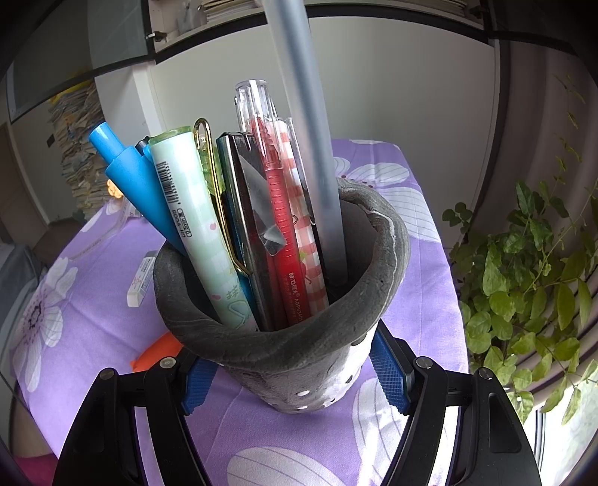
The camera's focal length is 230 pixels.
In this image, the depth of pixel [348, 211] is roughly 7.4 centimetres.
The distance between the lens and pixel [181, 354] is 7.8 centimetres.
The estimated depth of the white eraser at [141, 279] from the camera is 18.1 centimetres.
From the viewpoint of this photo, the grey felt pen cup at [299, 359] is 4.1 centimetres away.
